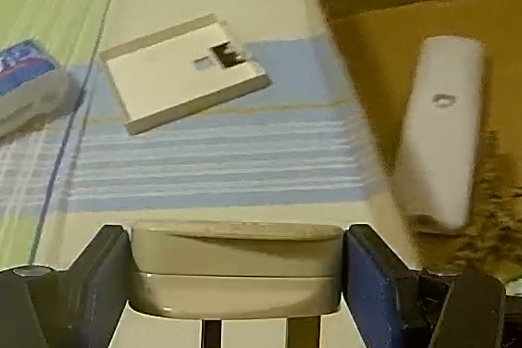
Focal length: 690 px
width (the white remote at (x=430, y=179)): 3.9 cm
